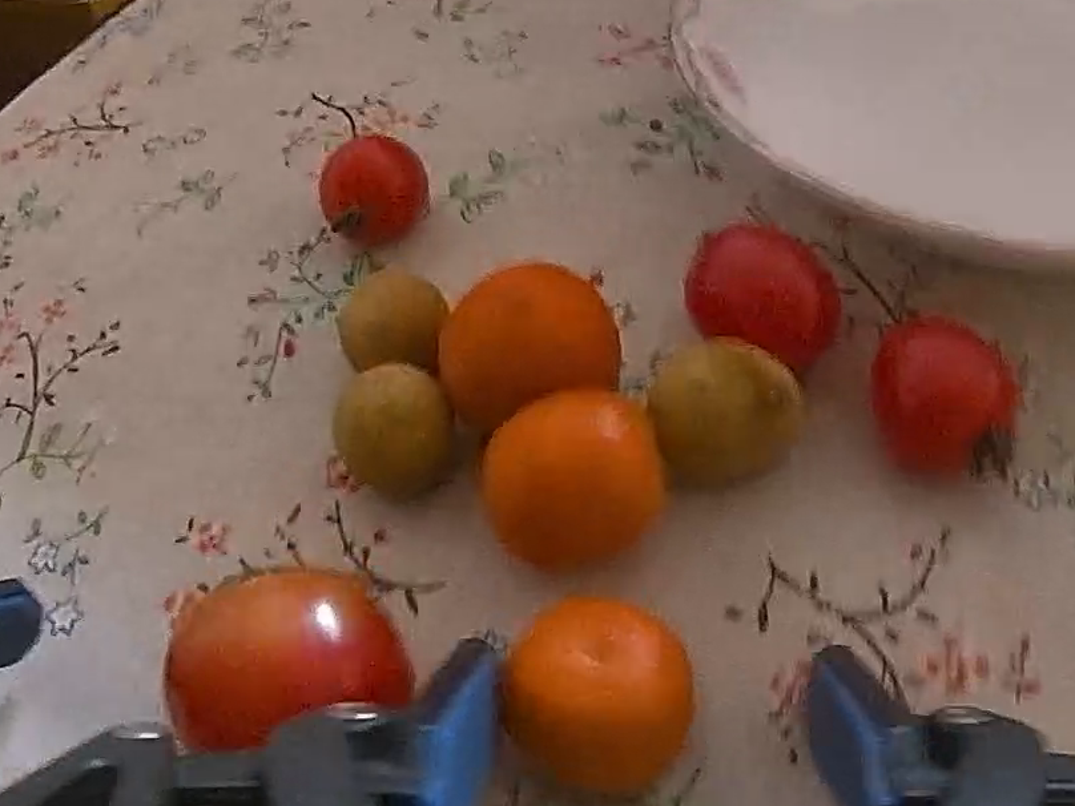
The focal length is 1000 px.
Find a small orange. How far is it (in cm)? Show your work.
Pixel: (599, 690)
Edge pixels: (598, 597), (598, 797)
Apparent size = 797 - 597 = 200 px
True size ≈ 3.3 cm
Depth = focal length · true size / apparent size = 1000 · 3.3 / 200 = 16.5 cm
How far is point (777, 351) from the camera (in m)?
0.199
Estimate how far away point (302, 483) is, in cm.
20.7
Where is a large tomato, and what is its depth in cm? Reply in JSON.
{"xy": [286, 657], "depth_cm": 14.5}
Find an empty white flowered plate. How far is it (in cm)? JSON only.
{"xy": [1009, 99], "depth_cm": 25.6}
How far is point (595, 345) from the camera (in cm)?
19.2
